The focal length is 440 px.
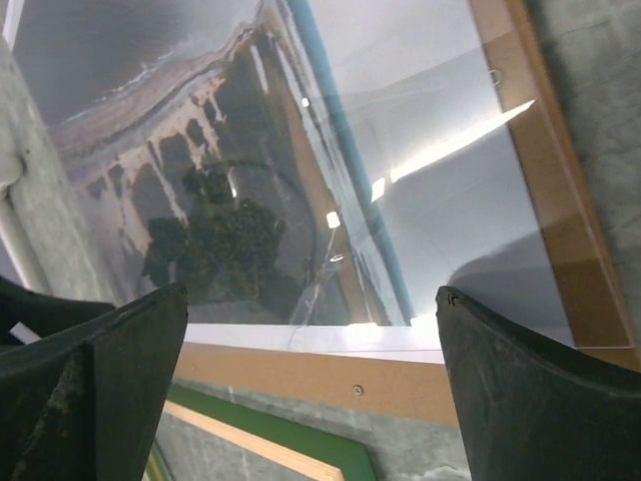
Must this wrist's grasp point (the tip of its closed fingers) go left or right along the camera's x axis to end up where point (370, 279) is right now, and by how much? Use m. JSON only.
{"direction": "right", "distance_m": 0.024}

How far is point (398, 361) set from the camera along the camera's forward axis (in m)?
0.183

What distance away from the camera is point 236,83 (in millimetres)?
195

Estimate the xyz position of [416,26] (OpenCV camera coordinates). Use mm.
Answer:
(29, -64, 128)

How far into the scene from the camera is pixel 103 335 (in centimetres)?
9.7

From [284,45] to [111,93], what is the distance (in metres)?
0.168

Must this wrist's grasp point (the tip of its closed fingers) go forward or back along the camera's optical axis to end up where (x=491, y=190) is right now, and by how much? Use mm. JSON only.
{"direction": "back", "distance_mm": 19}

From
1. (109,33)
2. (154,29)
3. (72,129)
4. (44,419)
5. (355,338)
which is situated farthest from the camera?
(72,129)

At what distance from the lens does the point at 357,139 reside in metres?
0.158

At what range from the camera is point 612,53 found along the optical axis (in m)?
0.099

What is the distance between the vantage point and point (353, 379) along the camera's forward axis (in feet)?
0.686

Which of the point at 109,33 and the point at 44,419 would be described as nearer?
the point at 44,419

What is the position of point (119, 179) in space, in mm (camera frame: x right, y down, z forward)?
(-150, -45, 326)

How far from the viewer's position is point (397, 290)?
169mm

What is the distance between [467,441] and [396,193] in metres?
0.081

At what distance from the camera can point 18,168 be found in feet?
1.727

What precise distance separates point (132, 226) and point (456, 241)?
10.83 inches

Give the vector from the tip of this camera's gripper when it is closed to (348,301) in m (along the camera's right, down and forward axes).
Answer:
(0.016, 0.009, 0.043)

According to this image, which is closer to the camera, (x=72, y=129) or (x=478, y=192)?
(x=478, y=192)

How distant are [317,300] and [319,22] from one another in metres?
0.119

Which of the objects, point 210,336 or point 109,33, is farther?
point 210,336

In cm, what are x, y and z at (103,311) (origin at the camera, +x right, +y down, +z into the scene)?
(-19.8, 6.5, 39.9)

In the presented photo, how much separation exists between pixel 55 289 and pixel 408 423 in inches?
25.24

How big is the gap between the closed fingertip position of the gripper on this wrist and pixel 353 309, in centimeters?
4.7

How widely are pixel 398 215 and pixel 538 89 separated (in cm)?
6.2

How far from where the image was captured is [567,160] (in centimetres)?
11.3

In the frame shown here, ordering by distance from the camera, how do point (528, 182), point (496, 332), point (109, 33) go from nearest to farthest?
1. point (496, 332)
2. point (528, 182)
3. point (109, 33)
